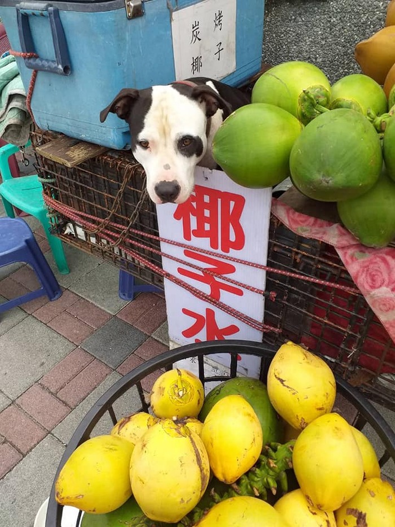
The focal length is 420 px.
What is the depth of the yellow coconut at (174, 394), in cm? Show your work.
Endpoints: (150, 394), (204, 393)
Physical span ≈ 17.4 cm
Apparent span = √((204 - 150)² + (394 - 393)²) = 54 px
Distance from the camera = focal length × physical span / apparent span = 420 × 17.4 / 54 = 135.3 cm
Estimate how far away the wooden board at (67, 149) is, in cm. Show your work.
Endpoints: (35, 149), (107, 150)
Physical span ≈ 27.8 cm
Apparent span = √((107 - 35)² + (150 - 149)²) = 72 px
Distance from the camera = focal length × physical span / apparent span = 420 × 27.8 / 72 = 162.2 cm
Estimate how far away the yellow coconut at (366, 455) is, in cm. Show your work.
Endpoints: (354, 427), (367, 479)
Physical span ≈ 15.3 cm
Apparent span = √((367 - 354)² + (479 - 427)²) = 54 px
Distance from the camera = focal length × physical span / apparent span = 420 × 15.3 / 54 = 119.0 cm
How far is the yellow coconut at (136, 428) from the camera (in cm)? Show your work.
Endpoints: (110, 433), (157, 418)
Physical span ≈ 15.3 cm
Apparent span = √((157 - 110)² + (433 - 418)²) = 49 px
Distance from the camera = focal length × physical span / apparent span = 420 × 15.3 / 49 = 131.1 cm
